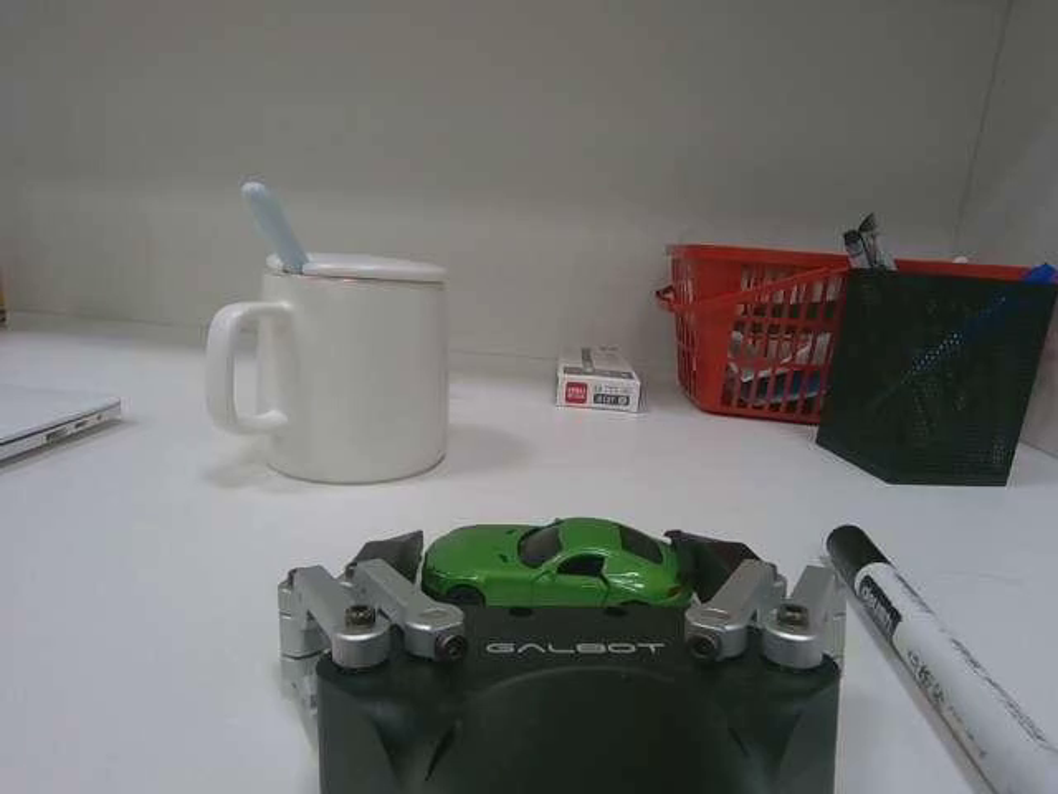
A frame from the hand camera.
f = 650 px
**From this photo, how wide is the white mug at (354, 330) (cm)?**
~10.3 centimetres

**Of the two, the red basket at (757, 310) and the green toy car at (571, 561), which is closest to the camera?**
the green toy car

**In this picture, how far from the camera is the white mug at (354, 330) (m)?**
~0.267 metres

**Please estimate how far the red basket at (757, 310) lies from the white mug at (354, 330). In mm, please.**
~274 millimetres

